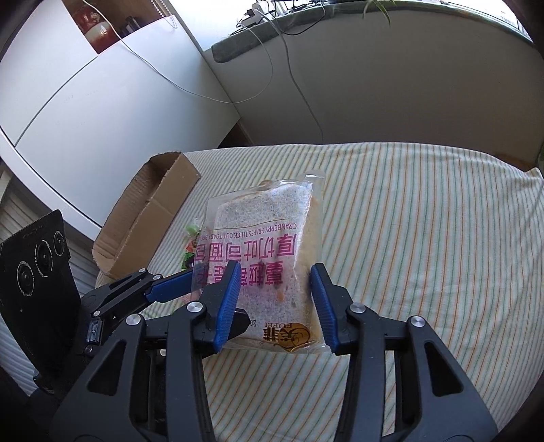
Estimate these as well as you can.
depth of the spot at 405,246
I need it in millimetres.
164 millimeters
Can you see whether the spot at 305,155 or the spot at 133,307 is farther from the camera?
the spot at 305,155
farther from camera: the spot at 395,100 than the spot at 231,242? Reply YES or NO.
YES
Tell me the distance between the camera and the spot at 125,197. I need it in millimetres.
398 millimeters
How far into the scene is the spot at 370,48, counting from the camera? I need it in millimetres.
337 millimeters
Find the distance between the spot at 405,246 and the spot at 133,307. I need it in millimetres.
239 millimeters
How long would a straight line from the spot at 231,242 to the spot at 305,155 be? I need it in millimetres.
200 millimeters
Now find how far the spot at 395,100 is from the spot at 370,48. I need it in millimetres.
159 millimeters
